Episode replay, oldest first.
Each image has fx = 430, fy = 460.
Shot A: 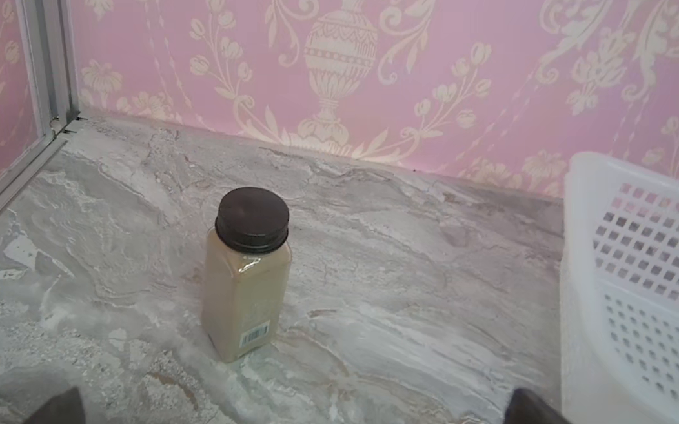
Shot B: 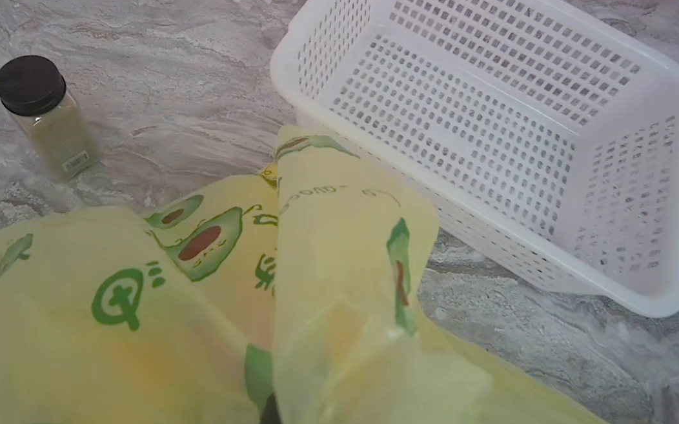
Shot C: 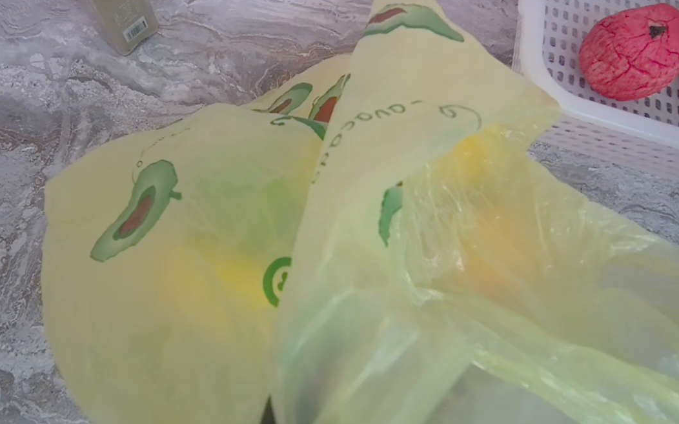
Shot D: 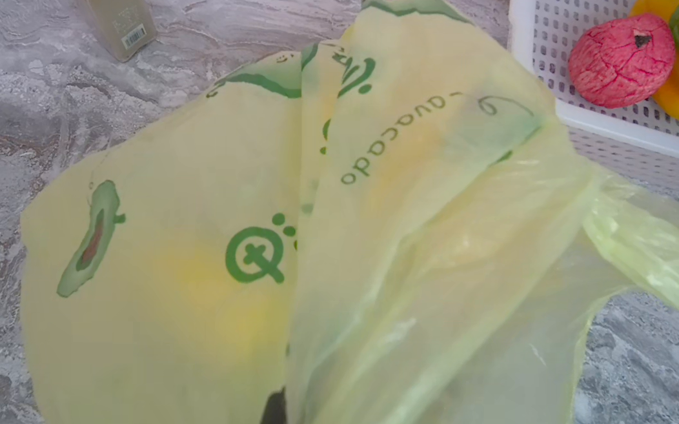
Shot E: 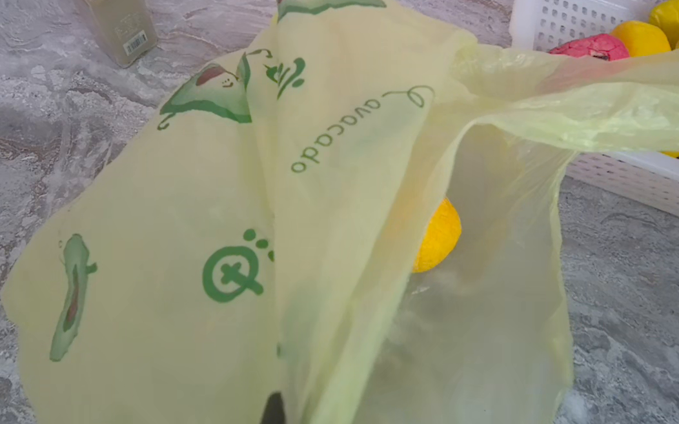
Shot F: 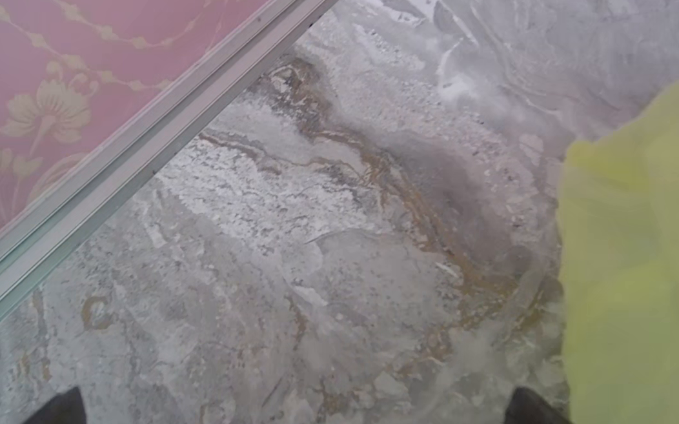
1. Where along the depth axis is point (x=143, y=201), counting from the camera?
7.5 in
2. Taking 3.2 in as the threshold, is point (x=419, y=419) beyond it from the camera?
yes
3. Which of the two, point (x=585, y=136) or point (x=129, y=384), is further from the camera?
point (x=585, y=136)
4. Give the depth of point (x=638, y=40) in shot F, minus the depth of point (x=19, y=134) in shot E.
-3.0 in
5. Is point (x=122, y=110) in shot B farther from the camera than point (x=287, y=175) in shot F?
yes
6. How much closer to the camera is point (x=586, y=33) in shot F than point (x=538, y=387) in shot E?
3.2 in
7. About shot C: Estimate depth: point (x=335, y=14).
15.3 in
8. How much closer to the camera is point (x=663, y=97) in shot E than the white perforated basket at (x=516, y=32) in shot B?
11.8 in
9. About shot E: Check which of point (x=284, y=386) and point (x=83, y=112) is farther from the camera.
point (x=83, y=112)
